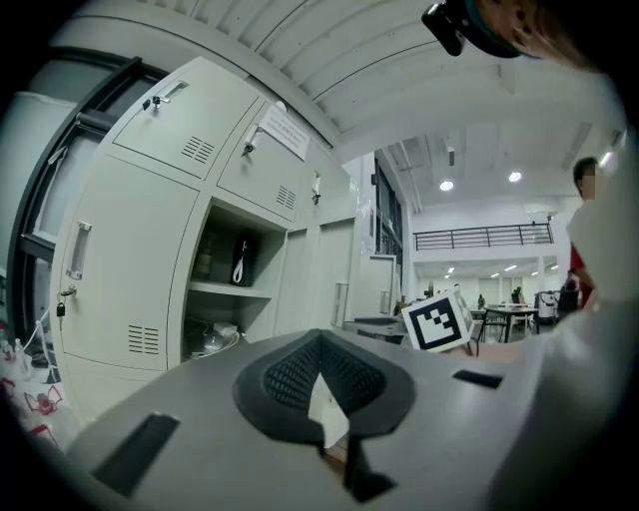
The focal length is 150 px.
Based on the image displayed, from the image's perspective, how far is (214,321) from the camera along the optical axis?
593 mm

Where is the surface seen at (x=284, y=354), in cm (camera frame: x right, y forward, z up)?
(-1.8, 7.1, -5.3)

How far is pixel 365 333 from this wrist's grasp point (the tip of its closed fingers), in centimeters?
14.2

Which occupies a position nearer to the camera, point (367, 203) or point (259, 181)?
point (259, 181)

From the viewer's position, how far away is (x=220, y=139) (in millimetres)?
307

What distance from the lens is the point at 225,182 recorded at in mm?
330

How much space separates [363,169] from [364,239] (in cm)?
174.7

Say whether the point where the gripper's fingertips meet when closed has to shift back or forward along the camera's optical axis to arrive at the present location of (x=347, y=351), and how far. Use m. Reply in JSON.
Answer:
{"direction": "back", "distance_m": 0.033}

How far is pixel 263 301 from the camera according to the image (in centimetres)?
51.6

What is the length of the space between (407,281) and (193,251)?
560.6 centimetres

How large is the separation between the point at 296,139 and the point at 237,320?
0.834m

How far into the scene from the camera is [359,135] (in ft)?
4.220

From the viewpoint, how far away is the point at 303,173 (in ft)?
1.760

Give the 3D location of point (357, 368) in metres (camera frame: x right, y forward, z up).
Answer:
(0.021, 0.068, -0.061)

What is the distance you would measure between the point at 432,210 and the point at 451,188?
1252mm

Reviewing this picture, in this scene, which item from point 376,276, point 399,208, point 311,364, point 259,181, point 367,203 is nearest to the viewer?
point 311,364

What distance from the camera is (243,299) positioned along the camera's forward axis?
2.046ft

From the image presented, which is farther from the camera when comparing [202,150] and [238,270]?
[238,270]

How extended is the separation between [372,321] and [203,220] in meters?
0.417

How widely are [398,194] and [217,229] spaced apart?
5947 mm

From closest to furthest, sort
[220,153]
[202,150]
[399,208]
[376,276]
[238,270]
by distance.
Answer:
[202,150], [220,153], [238,270], [376,276], [399,208]

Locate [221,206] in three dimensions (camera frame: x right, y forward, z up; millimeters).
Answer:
(-251, 340, 128)

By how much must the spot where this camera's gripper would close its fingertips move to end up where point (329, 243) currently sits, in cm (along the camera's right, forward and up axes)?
(2.0, 26.2, 8.4)

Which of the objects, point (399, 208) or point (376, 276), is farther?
point (399, 208)

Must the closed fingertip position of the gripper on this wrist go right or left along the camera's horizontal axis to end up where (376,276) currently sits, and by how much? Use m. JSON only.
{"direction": "right", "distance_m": 0.242}

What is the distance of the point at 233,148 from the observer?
0.337 meters

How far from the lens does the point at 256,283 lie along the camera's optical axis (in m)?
0.548
